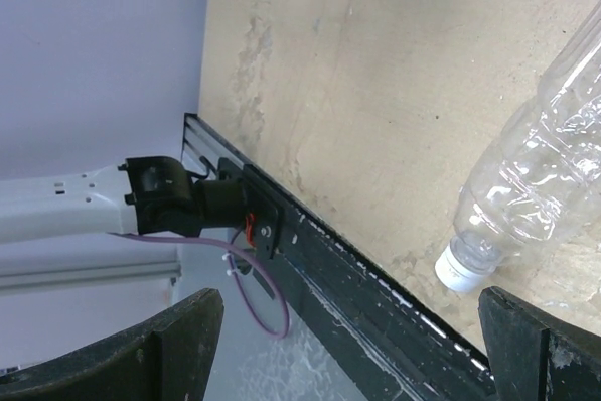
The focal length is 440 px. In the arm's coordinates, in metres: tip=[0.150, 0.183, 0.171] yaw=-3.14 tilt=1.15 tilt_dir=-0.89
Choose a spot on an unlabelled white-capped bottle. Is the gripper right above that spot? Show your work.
Unlabelled white-capped bottle: at (584, 141)
Going straight down, the gripper lands at: (588, 258)
Gap right in the image: about 0.024 m
Gap up in the image: about 0.057 m
Image right, in the arm's axes = (cos(yaw), sin(yaw)) = (cos(-3.14), sin(-3.14)) = (-1.000, -0.002)
Image up, in the arm's axes = (-sin(yaw), cos(yaw)) = (0.002, -1.000)
Move = gap right * image right + gap up * image up = 0.024 * (-1.000, -0.002) + 0.057 * (0.002, -1.000) = (-0.024, -0.057) m
Target = tip + move = (0.150, 0.183) + (-0.024, -0.057) = (0.126, 0.126) m
Length of the move = sqrt((-0.024)^2 + (-0.057)^2) = 0.062 m
Lined up (within 0.02 m)? 0.062 >= 0.02, so no
